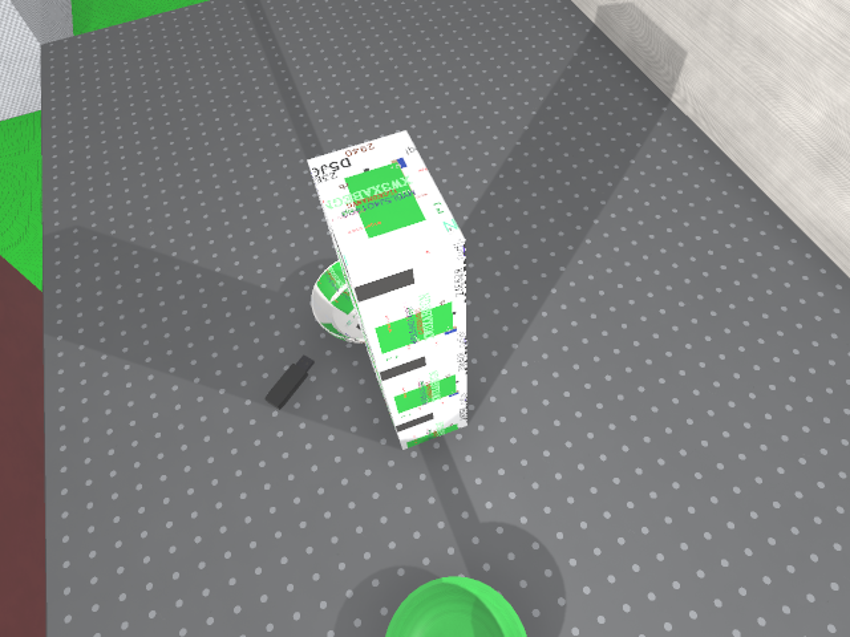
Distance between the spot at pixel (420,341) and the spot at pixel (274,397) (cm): 20.9
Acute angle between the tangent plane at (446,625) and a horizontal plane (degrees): 1
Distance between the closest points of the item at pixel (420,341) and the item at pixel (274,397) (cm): 5.2
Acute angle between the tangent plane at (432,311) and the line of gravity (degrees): 0
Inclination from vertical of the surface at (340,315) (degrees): 89
